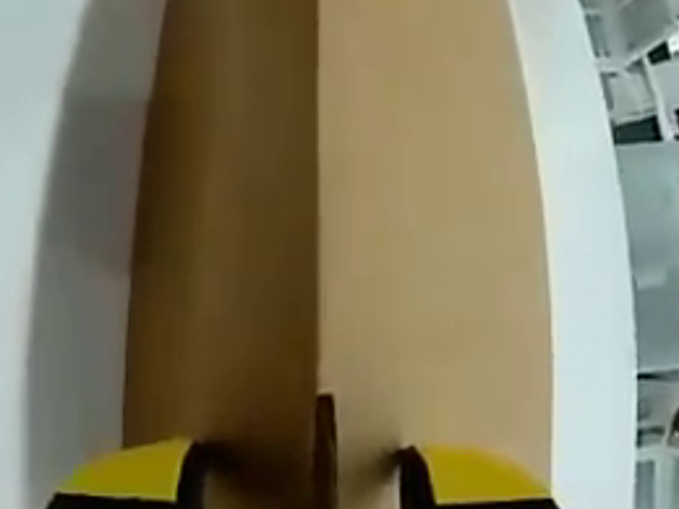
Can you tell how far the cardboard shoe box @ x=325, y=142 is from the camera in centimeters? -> 13 cm
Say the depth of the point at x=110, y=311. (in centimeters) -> 18 cm
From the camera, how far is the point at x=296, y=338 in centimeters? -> 12 cm
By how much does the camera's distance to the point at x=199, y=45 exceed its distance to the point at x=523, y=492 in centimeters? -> 8 cm
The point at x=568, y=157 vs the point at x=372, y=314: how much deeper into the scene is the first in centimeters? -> 54 cm
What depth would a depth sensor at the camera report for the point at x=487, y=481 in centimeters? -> 10 cm
